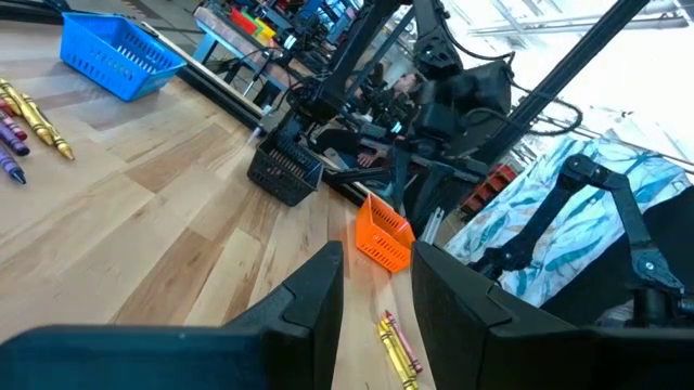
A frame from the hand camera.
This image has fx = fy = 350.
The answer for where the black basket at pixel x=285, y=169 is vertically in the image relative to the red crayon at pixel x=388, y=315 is up.
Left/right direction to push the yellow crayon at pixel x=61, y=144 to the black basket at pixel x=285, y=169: right.
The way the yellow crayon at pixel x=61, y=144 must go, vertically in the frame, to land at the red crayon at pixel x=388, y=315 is down.
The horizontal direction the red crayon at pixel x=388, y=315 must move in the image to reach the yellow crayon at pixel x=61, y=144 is left.
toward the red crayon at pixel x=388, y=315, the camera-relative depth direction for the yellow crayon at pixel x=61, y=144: farther
